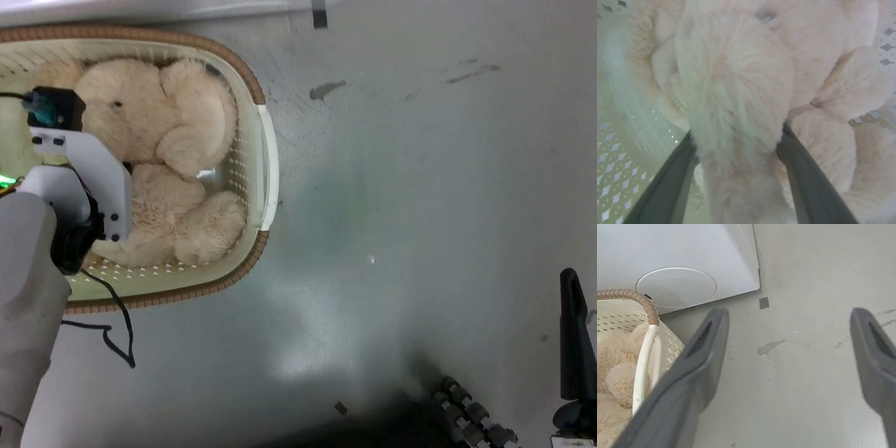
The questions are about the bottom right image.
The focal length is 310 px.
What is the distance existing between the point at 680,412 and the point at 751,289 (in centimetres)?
42.7

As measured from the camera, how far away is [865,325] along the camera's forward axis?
9.6 centimetres

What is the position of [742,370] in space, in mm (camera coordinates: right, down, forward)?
(-6, 52, 486)

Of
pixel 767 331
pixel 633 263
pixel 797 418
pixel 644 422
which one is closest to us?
pixel 644 422

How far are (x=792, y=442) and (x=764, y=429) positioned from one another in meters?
0.043

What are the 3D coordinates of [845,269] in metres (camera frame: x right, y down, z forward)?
(0.166, -0.113, 0.492)

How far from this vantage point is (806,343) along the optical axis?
0.469 metres

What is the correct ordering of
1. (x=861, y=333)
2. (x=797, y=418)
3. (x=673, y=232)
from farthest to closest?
(x=797, y=418) > (x=673, y=232) > (x=861, y=333)

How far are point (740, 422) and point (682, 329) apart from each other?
182 millimetres

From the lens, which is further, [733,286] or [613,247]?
[733,286]

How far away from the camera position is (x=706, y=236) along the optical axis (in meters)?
0.361

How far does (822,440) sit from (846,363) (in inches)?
4.34

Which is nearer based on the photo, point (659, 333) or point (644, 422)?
point (644, 422)

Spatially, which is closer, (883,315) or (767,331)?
(883,315)

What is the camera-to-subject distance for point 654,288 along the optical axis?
452 millimetres

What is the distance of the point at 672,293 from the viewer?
1.532 feet

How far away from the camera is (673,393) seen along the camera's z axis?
0.077 m

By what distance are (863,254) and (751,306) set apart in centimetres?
21.2

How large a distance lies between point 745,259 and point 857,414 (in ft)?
0.861

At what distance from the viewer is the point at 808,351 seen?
46.3 centimetres

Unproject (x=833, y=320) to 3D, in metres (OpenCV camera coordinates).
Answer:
(0.135, -0.024, 0.468)

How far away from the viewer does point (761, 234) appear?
0.577 m

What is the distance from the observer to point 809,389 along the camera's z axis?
443mm
